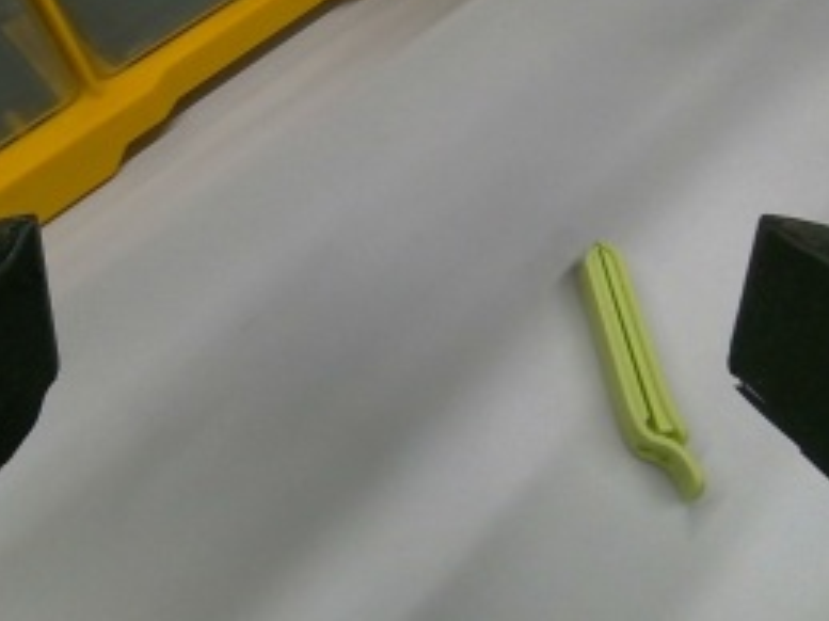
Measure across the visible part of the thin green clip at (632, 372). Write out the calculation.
Real size ≈ 6.0 cm
Endpoints: (588, 254), (673, 482)
Apparent size = √((673 − 588)² + (482 − 254)²) = 243 px
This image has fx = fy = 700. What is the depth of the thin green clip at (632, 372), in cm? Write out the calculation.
Depth = focal length × real size ÷ apparent size = 700 × 6.0 ÷ 243 = 17.3 cm
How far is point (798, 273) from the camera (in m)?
0.069
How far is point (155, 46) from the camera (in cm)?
23.7
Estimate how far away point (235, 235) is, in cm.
22.0
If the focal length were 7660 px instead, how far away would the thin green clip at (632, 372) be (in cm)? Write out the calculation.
Depth = focal length × real size ÷ apparent size = 7660 × 6.0 ÷ 243 = 189.1 cm
